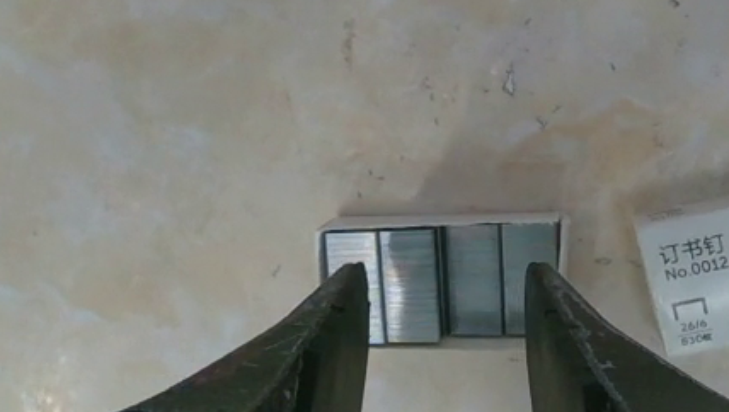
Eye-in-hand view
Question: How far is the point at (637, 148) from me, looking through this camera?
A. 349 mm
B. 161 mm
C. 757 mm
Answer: B

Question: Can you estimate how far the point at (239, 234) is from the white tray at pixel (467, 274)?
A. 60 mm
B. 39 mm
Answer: A

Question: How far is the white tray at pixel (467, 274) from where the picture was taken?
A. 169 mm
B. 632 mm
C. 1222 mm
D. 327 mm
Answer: A

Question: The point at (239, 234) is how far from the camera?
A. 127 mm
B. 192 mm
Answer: B

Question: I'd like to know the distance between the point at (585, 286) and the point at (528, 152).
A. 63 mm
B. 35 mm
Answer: B

